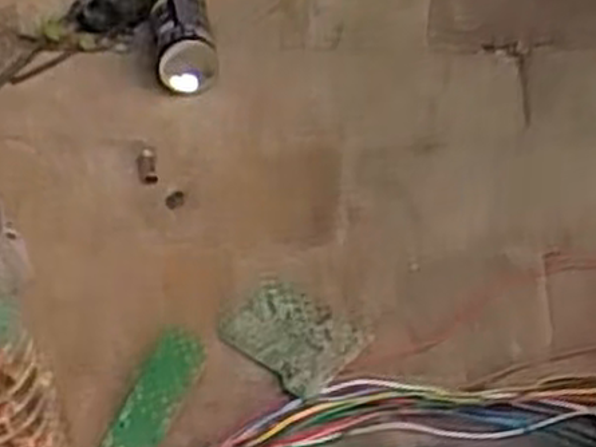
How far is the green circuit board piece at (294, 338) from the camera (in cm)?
71.3
